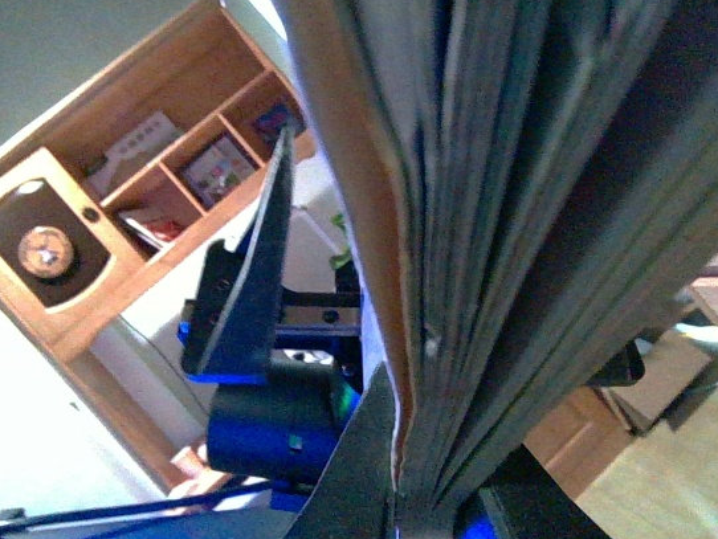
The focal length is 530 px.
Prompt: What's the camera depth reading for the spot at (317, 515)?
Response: 2.5 inches

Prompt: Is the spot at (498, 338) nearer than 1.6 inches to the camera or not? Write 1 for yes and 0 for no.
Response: 0

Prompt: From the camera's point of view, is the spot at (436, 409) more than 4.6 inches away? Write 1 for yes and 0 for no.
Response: 0

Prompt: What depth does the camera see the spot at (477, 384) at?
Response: 2.7 inches

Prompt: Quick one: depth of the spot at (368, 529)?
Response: 2.4 inches

